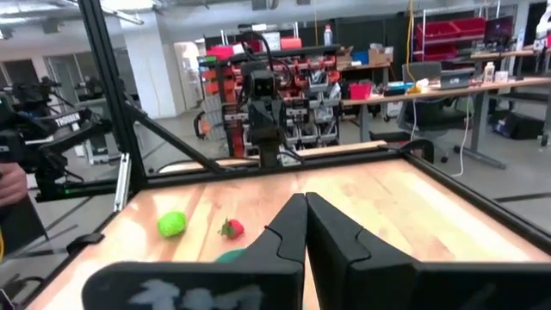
Judging by eye, the surface at (457,90) is two hundred thirty-three centimetres from the camera.
The distance between the lens and the surface at (16,71) is four hundred twenty-five centimetres.
From the lens, the surface at (50,65) is about four hundred thirty-one centimetres away.
The distance between the lens and the surface at (486,160) is two hundred seventy-seven centimetres.
